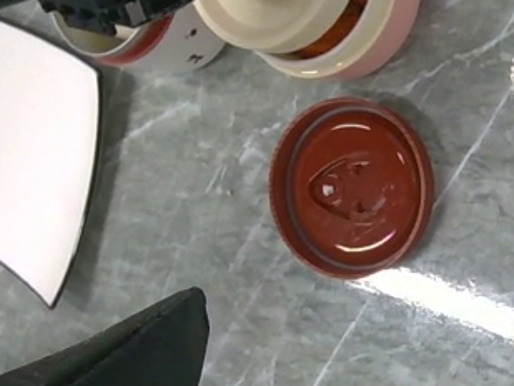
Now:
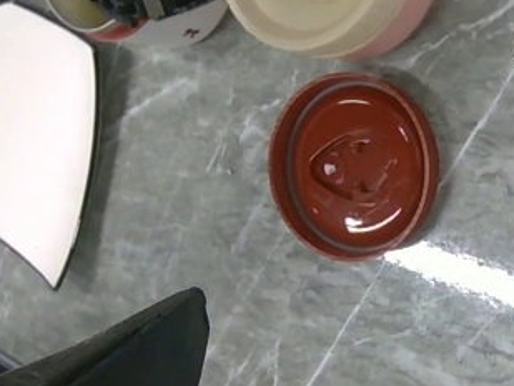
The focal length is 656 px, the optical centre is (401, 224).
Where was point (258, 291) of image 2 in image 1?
[255, 309]
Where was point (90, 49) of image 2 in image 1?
[94, 72]
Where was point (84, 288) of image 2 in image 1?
[79, 307]
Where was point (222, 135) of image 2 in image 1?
[222, 157]
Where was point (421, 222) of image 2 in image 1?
[417, 241]
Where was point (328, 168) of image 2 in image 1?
[327, 189]
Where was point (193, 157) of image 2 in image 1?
[193, 178]
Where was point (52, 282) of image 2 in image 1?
[48, 300]
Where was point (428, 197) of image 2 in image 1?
[423, 217]
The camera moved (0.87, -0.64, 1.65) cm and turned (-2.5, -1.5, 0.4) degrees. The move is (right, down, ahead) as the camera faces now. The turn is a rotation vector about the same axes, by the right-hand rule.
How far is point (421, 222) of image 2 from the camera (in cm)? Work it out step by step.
Same point in image 1: (417, 241)
Lens distortion: small
With the camera's turn undone = (417, 241) rotated by (2.5, 1.5, -0.4) degrees = (434, 212)
Parallax in x = 434 - 421 = 13 px
Pixels from centre = 434 - 401 = 33 px
Depth = (focal length · move right - pixels from centre · move ahead) / parallax = (656 · 0.87 - 33 · 1.65) / 13 = (570.72 - 54.45) / 13 = 516.27 / 13 = 39.7 cm
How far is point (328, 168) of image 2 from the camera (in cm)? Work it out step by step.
Same point in image 1: (327, 189)
Lens distortion: small
With the camera's turn undone = (327, 189) rotated by (2.5, 1.5, -0.4) degrees = (344, 161)
Parallax in x = 344 - 328 = 16 px
Pixels from centre = 344 - 401 = -57 px
Depth = (focal length · move right - pixels from centre · move ahead) / parallax = (656 · 0.87 - (-57) · 1.65) / 16 = (570.72 - (-94.05)) / 16 = 664.77 / 16 = 41.5 cm
